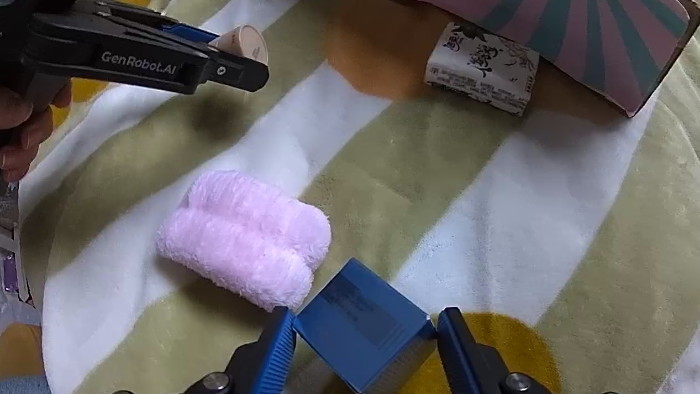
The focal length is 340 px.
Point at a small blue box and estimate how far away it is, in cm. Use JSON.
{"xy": [367, 337], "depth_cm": 10.2}
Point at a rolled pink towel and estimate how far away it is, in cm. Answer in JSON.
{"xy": [244, 240], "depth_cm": 13.8}
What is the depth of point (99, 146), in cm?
18.6
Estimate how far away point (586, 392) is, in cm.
10.9
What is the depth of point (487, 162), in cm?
16.8
